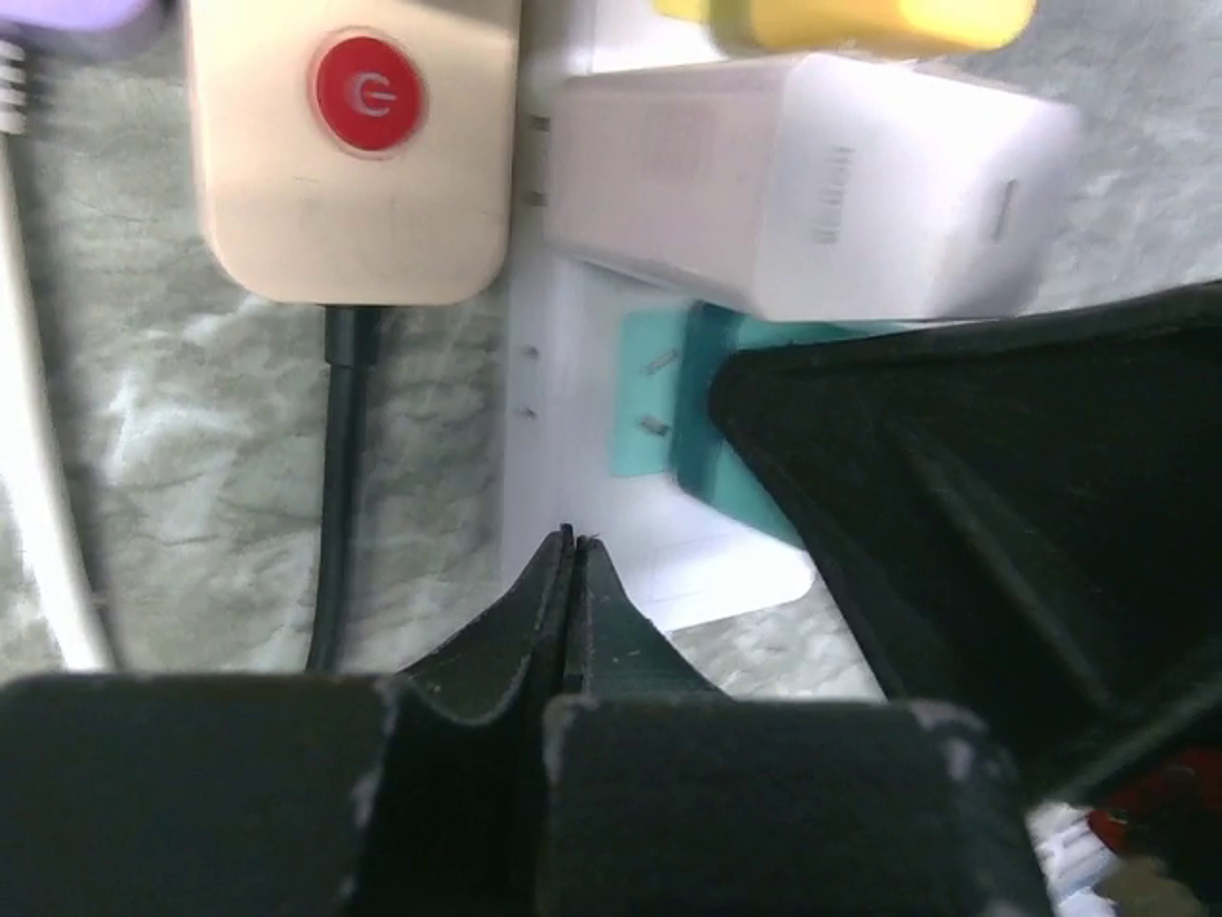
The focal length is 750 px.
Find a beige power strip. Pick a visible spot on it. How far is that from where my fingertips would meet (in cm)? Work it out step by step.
Where the fingertips would meet: at (578, 552), depth ≈ 14.9 cm
Beige power strip: at (354, 119), depth ≈ 10.7 cm
Ahead = object depth - fingertip depth = 10.7 - 14.9 = -4.2 cm
Right of the fingertips ≈ -3.1 cm
Down from the fingertips ≈ -6.7 cm
Straight-line distance = √(ahead² + right² + down²) = √((-4.2)² + (-3.1)² + (-6.7)²) = 8.5 cm
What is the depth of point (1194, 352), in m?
0.08
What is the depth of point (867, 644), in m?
0.10
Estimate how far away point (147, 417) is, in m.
0.14
